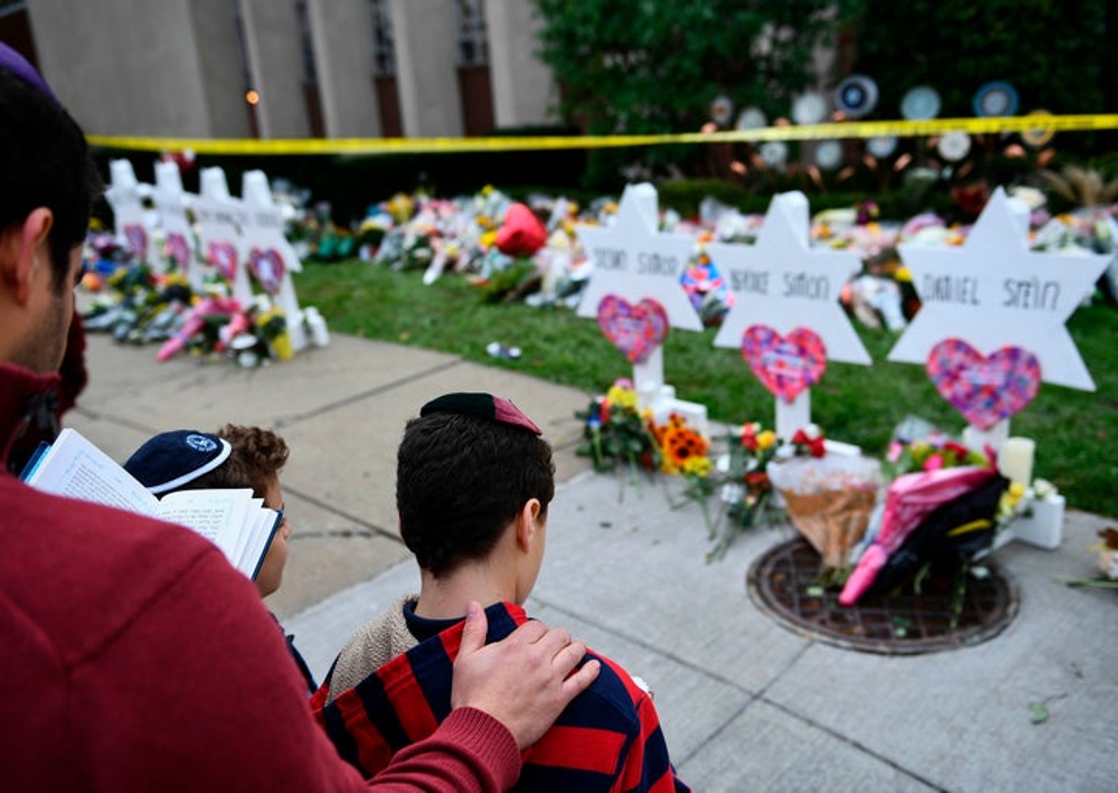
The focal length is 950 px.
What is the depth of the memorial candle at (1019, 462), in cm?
374.4
